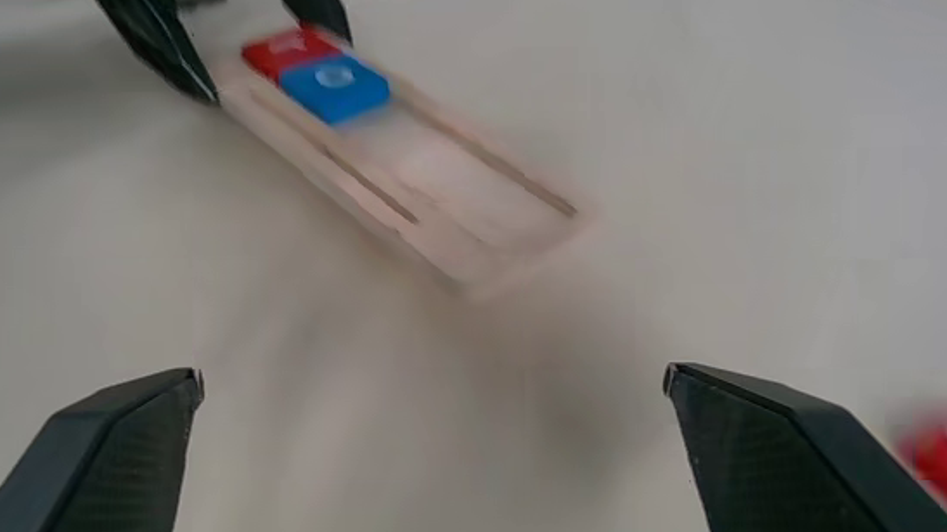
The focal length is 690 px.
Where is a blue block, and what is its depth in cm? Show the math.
Pixel: (334, 89)
Edges: (298, 100), (380, 76)
Span in the image = √((380 - 298)² + (100 - 76)²) = 85 px
True span ≈ 3.4 cm
Distance = focal length · true span / span in the image = 690 · 3.4 / 85 = 27.6 cm
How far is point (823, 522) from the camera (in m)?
0.067
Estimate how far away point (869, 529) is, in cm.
6.1
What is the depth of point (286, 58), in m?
0.270
